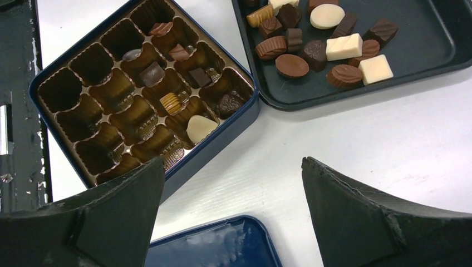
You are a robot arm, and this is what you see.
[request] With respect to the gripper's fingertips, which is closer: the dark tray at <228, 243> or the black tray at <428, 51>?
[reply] dark tray
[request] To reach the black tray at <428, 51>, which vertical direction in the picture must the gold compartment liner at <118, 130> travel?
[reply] up
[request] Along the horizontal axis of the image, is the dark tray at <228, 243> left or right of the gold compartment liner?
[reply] right
